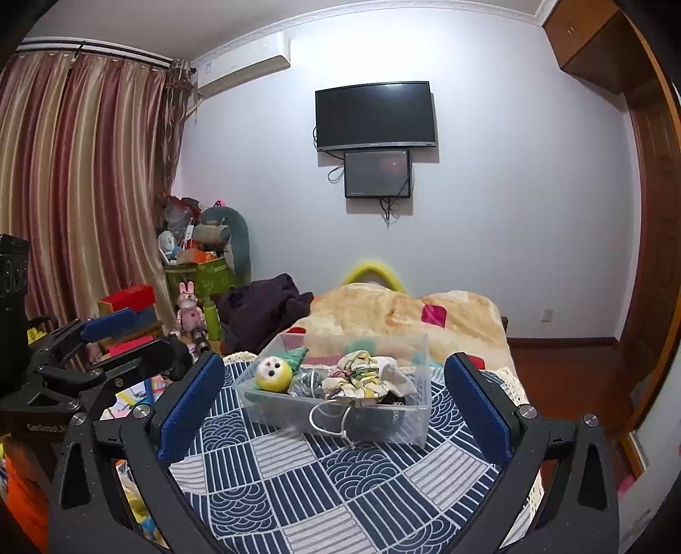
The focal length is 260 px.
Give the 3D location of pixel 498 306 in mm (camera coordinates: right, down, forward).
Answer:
(1091, 154, 1490)

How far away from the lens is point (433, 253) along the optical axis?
1.540 meters

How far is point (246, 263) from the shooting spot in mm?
1859

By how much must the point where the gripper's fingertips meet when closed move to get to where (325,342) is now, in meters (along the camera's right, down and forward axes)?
(-0.014, 0.064, 0.309)

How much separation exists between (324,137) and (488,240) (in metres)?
1.193

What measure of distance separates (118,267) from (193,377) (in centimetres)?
197.3

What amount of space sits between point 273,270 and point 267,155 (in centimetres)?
84.8

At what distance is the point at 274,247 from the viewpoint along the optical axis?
6.102 feet

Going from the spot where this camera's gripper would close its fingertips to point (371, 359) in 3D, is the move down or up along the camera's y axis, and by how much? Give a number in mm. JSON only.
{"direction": "down", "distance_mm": 58}

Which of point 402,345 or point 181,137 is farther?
point 181,137

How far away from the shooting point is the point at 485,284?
148.1 centimetres

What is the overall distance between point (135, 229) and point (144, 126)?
2.810ft

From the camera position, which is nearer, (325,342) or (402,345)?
(402,345)

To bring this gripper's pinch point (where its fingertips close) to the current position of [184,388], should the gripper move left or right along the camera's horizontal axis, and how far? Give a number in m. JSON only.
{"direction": "left", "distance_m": 0.054}

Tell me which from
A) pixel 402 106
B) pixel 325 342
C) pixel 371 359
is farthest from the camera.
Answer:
pixel 402 106

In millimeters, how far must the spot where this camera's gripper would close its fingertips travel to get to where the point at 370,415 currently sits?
181

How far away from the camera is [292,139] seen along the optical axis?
1.595 meters

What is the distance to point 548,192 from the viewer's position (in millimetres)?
1170

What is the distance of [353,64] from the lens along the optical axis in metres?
1.310

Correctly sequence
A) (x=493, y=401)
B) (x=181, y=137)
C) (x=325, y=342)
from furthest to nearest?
1. (x=181, y=137)
2. (x=325, y=342)
3. (x=493, y=401)

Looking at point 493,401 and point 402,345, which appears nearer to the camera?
point 493,401

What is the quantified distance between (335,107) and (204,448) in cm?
173.2

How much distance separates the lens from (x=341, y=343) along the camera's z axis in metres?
0.432

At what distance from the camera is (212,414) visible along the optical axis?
0.356 metres

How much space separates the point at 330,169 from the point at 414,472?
5.422 feet

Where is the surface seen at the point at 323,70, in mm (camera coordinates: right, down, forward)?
(-66, -1460, 1380)

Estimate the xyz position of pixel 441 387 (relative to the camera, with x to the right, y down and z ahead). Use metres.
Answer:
(0.168, 0.161, 0.361)
